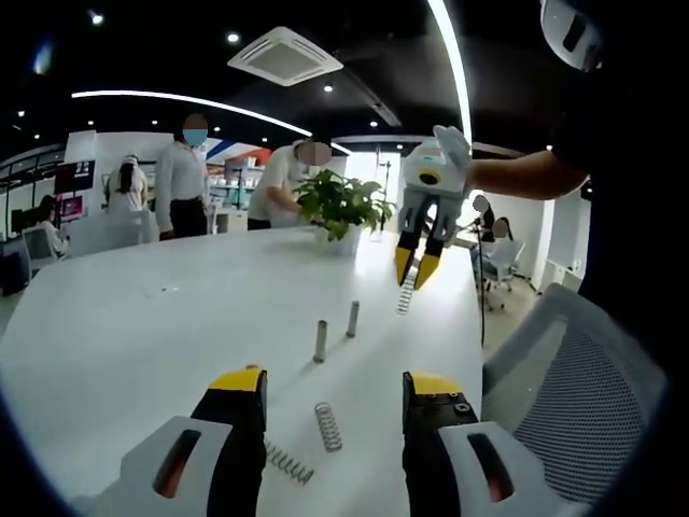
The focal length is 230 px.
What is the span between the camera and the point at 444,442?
1.90 inches

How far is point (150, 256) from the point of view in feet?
1.93

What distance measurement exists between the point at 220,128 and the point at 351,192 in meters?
5.00

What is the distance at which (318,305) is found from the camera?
44.0cm

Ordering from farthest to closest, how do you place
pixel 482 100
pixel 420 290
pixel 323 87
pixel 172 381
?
pixel 323 87
pixel 482 100
pixel 420 290
pixel 172 381

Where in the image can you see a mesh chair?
[571, 377]

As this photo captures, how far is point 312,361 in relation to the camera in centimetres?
27.7

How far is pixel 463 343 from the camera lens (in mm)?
339

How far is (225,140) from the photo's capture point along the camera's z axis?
13.366 ft

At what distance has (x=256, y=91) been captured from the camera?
2895mm

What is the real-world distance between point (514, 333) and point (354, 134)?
540.2 cm

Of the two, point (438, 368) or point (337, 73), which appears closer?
point (438, 368)

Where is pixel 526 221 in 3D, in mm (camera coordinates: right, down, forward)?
(4037, -994, 3586)

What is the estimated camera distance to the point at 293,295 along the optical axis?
470mm

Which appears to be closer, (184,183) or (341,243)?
(341,243)

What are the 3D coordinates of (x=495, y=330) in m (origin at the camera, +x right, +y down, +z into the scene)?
(1.670, 0.666, 1.945)

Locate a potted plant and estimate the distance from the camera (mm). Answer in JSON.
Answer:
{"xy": [342, 204], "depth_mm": 811}

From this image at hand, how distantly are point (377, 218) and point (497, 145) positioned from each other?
4.36m

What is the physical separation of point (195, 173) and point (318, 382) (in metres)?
1.52
